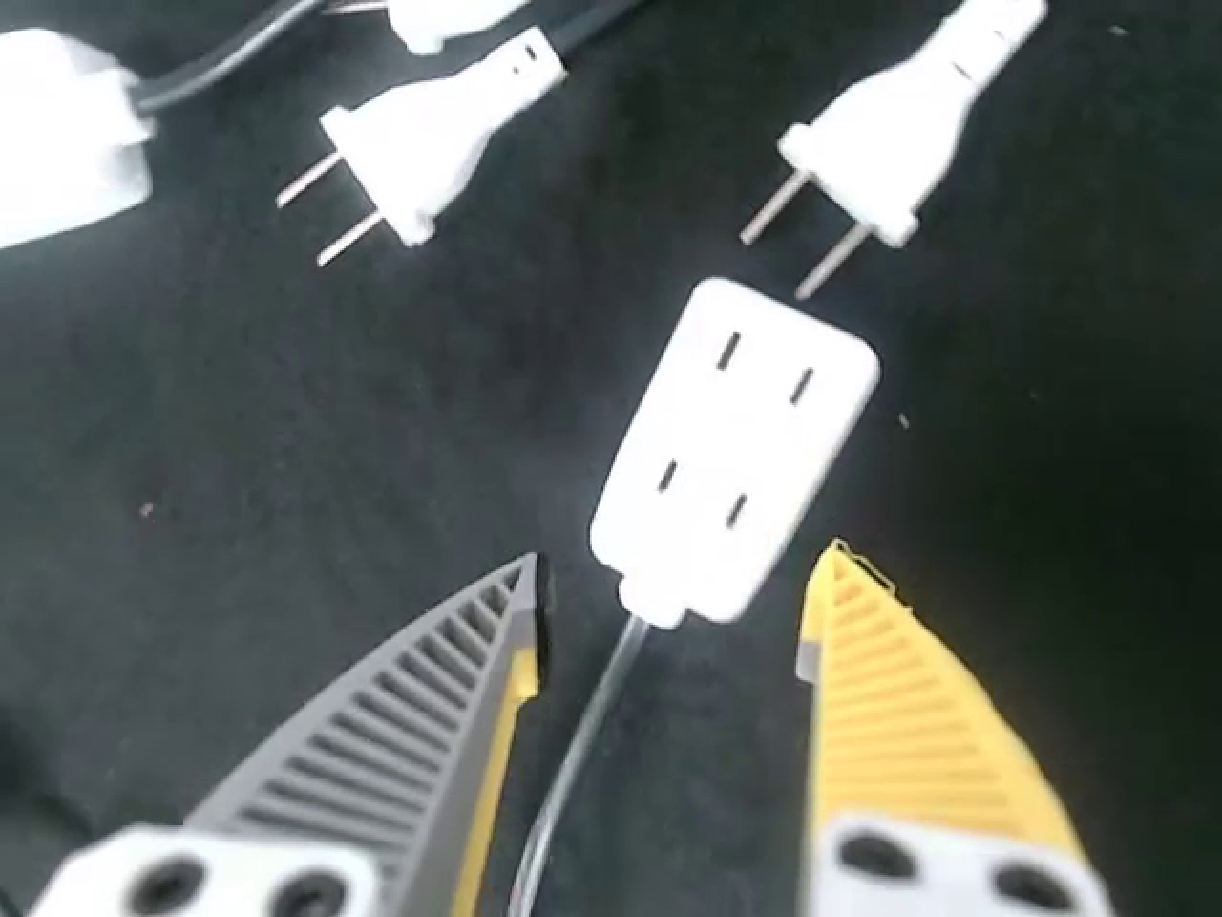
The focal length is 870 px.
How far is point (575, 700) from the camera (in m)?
0.170
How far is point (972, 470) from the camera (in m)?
0.150
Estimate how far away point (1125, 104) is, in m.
0.138
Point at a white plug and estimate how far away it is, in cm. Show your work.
Position in the image: (881, 144)
Edge pixels: (837, 98), (948, 165)
Span in the image = √((948 − 837)² + (165 − 98)²) = 130 px
Actual span ≈ 2.1 cm
Distance from the camera = focal length × actual span / span in the image = 870 × 2.1 / 130 = 14.1 cm
